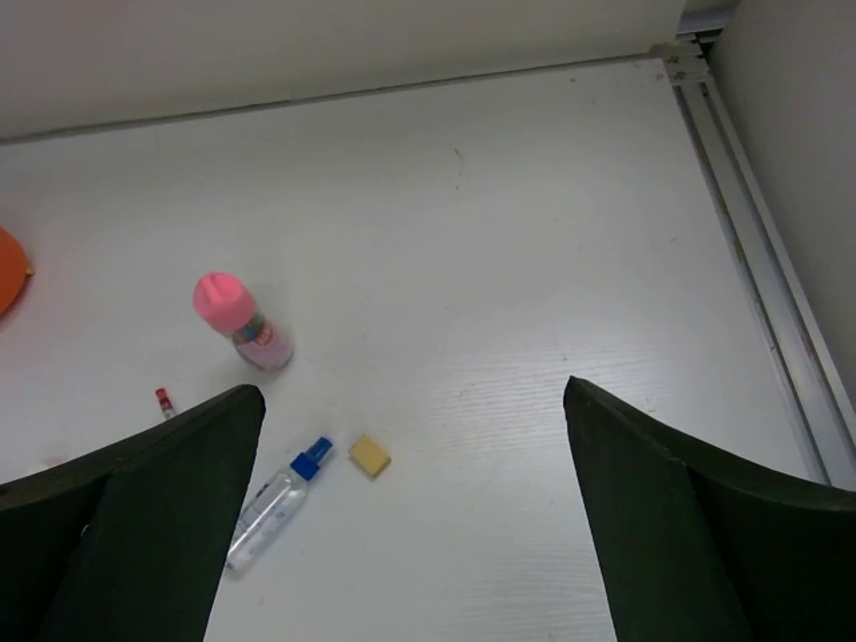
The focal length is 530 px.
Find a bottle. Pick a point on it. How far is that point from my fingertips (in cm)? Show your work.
Where the fingertips would meet: at (412, 393), depth: about 14.9 cm
Bottle: at (228, 306), depth: about 41.4 cm
Ahead = object depth - fingertip depth = 41.4 - 14.9 = 26.5 cm
Right of the fingertips: about -15.4 cm
Down from the fingertips: about -3.3 cm
Total distance = sqrt(ahead^2 + right^2 + down^2) = sqrt(26.5^2 + (-15.4)^2 + (-3.3)^2) = 30.8 cm
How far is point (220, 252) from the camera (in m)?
0.594
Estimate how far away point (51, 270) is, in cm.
61.3
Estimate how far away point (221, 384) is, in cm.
52.1
